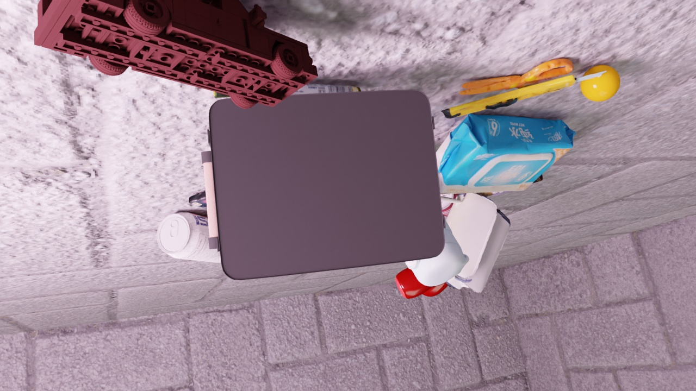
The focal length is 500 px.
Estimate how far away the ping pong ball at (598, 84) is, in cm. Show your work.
Endpoints: (580, 83), (620, 83)
Physical span ≈ 4.5 cm
Span in the image = 620 - 580 = 40 px
Depth = focal length · physical span / span in the image = 500 · 4.5 / 40 = 56.2 cm
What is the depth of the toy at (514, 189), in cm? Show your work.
Endpoints: (493, 191), (530, 185)
Physical span ≈ 7.2 cm
Span in the image = √((530 - 493)² + (191 - 185)²) = 37 px
Depth = focal length · physical span / span in the image = 500 · 7.2 / 37 = 97.3 cm
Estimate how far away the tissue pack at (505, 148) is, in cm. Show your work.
Endpoints: (437, 150), (572, 147)
Physical span ≈ 18.8 cm
Span in the image = √((572 - 437)² + (150 - 147)²) = 135 px
Depth = focal length · physical span / span in the image = 500 · 18.8 / 135 = 69.6 cm
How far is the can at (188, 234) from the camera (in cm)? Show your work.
Endpoints: (160, 249), (217, 249)
Physical span ≈ 9.8 cm
Span in the image = 217 - 160 = 57 px
Depth = focal length · physical span / span in the image = 500 · 9.8 / 57 = 86.0 cm
